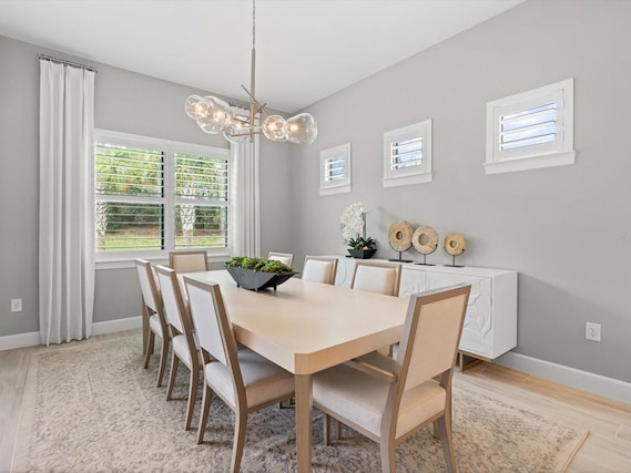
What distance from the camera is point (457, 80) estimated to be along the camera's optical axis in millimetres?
3225

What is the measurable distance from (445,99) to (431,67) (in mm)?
395

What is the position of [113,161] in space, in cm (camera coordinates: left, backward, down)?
(229, -383, -86)

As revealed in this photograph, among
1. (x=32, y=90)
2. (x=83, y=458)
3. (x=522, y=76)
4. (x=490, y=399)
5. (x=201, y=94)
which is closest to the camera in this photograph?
(x=83, y=458)

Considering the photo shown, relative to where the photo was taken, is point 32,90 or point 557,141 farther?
point 32,90

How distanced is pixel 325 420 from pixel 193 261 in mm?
2271

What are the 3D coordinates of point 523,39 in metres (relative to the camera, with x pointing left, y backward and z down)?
(-1.68, -2.77, -1.59)

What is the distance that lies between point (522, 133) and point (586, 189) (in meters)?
0.64

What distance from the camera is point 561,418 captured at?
6.96ft

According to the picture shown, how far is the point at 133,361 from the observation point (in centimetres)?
296

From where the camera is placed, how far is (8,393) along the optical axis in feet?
7.78

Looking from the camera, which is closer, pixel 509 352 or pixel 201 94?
pixel 509 352

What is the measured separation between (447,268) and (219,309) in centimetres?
218

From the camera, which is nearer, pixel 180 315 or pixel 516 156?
pixel 180 315

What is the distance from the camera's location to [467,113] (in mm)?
3142

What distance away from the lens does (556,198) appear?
103 inches

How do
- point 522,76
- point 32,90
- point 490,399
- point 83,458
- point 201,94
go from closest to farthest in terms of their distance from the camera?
point 83,458 < point 490,399 < point 522,76 < point 32,90 < point 201,94

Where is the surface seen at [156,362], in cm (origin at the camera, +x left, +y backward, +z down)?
(139, -295, 110)

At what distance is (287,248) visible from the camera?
5.32m

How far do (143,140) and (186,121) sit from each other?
606 mm

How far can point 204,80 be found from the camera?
4159 millimetres

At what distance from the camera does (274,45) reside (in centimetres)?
338

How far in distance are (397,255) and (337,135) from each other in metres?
1.84
